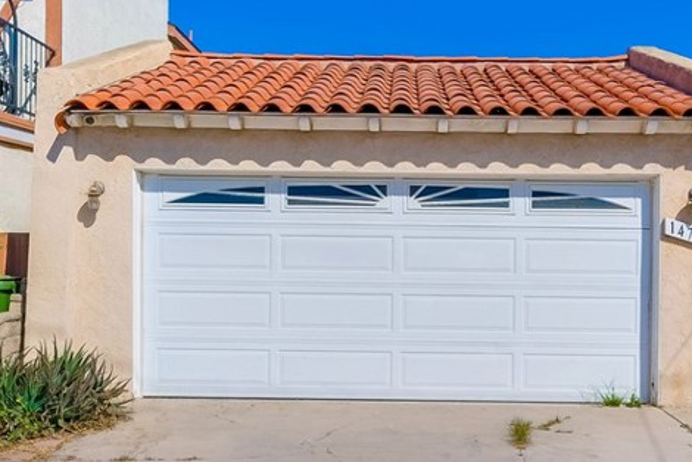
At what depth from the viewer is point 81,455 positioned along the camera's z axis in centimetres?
683

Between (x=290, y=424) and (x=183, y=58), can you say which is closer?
(x=290, y=424)

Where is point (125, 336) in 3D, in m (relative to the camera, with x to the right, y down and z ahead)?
(-2.10, 1.00, 8.58)

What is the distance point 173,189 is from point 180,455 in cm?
286

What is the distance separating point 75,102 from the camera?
8.28 m

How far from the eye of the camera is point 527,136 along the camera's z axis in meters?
7.93

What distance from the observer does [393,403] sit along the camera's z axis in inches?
328

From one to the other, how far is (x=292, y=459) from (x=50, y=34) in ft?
25.1

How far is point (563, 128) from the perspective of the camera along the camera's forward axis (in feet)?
25.4

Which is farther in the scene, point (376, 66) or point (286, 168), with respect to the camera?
point (376, 66)

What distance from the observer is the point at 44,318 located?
8.51 metres

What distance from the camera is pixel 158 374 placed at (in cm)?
875

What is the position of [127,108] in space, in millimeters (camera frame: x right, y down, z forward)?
(-2044, -1188, 8172)

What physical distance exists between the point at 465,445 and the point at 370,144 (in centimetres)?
303

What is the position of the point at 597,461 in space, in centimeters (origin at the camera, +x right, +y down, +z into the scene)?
(194, 177, 628)

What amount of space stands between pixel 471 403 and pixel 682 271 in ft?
8.10

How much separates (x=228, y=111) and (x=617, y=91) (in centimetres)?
406

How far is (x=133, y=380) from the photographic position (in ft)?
28.5

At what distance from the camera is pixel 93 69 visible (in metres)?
8.71

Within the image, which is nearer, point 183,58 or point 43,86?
point 43,86

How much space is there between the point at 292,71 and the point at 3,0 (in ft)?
14.1
